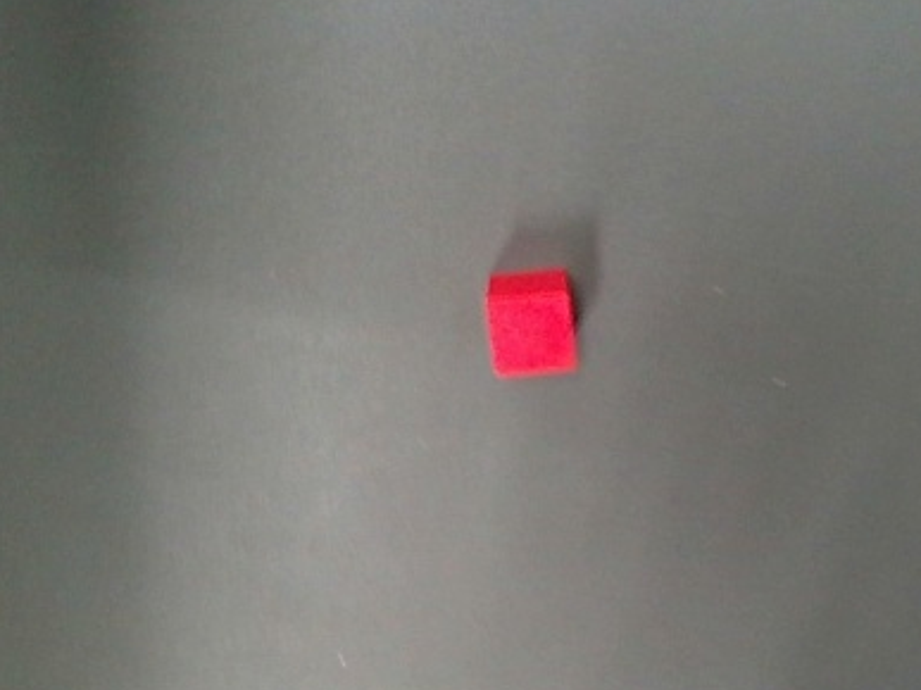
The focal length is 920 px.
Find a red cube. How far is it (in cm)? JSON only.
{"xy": [531, 327], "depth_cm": 39.8}
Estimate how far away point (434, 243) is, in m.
0.412
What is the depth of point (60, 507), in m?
0.470
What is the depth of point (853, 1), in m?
0.370
